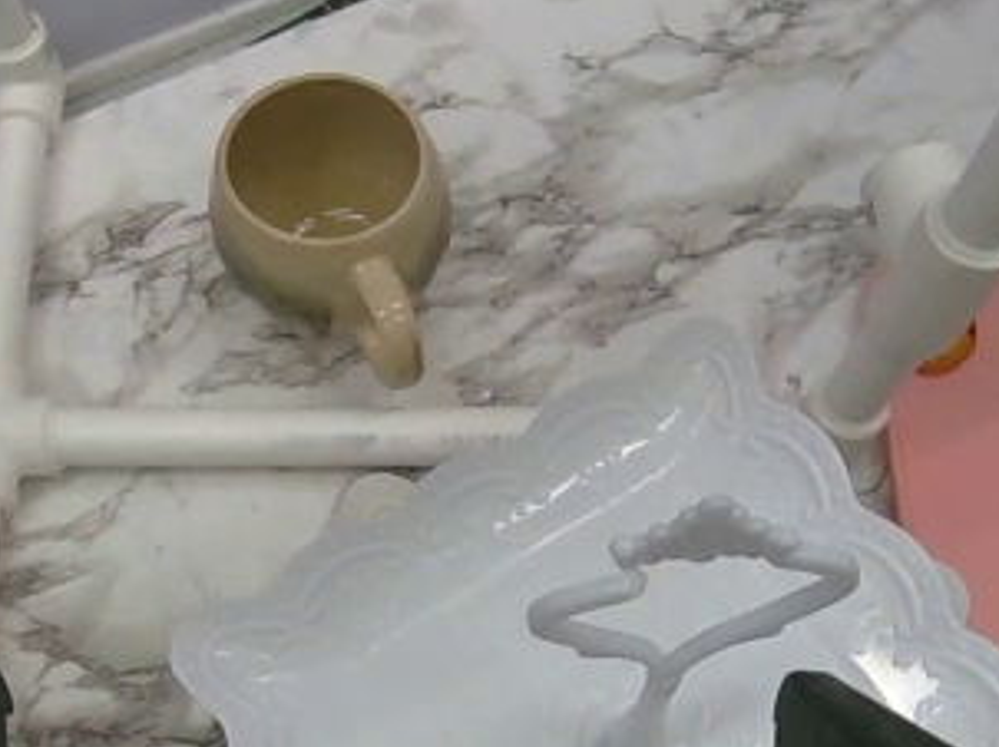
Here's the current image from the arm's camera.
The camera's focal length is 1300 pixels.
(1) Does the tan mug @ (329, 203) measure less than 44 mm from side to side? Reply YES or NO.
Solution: NO
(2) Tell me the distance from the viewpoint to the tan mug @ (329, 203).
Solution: approximately 0.581 m
